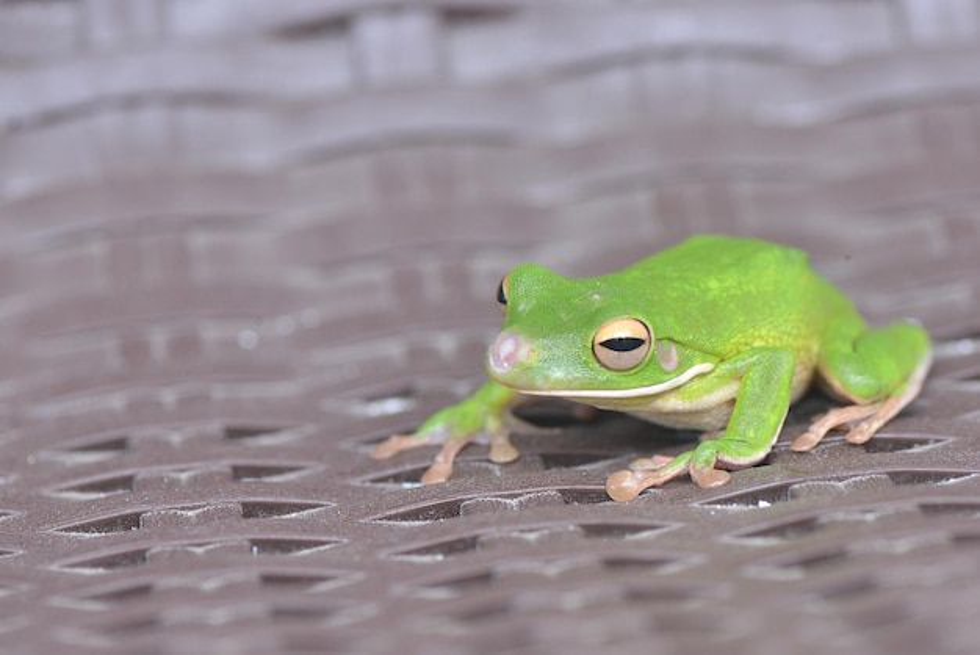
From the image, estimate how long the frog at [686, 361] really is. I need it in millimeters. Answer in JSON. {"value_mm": 80}
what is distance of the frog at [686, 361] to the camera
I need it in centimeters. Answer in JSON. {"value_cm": 26.6}
